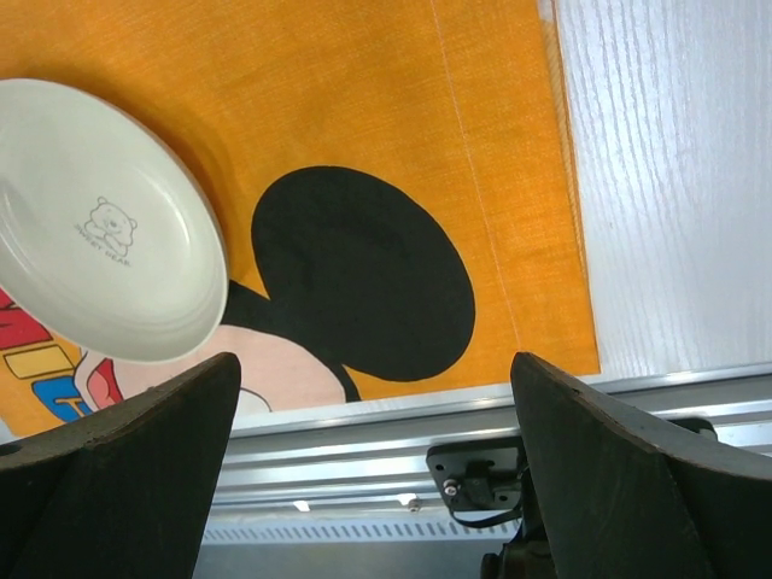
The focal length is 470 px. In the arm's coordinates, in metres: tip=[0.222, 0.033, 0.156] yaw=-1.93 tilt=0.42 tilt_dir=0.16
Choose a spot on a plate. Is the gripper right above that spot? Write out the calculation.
Plate: at (113, 250)
Spot straight below the gripper: (431, 211)
Offset right in the image ≈ -0.223 m
Offset up in the image ≈ -0.046 m
Image right, in the arm's axes = (cos(yaw), sin(yaw)) = (cos(-1.93), sin(-1.93)) = (-0.352, -0.936)
Image up, in the arm's axes = (-sin(yaw), cos(yaw)) = (0.936, -0.352)
Move = offset right × image right + offset up × image up = -0.223 × (-0.352, -0.936) + (-0.046) × (0.936, -0.352) = (0.035, 0.225) m
New position = tip + move = (0.222, 0.033) + (0.035, 0.225) = (0.257, 0.258) m
Distance to move = √(0.035² + 0.225²) = 0.228 m
Lined up (within 0.02 m)? 0.228 ≥ 0.02, so no
